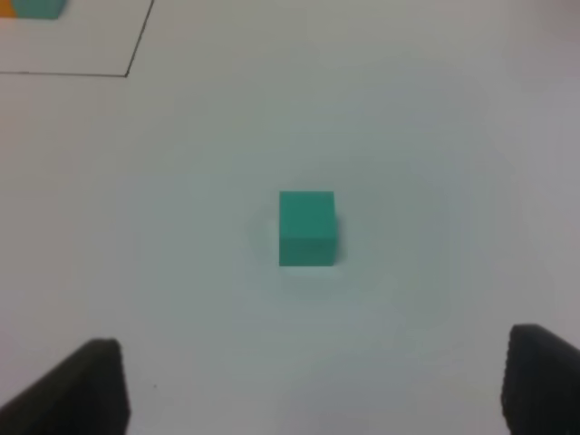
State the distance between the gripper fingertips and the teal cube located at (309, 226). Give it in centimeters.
26.8 cm
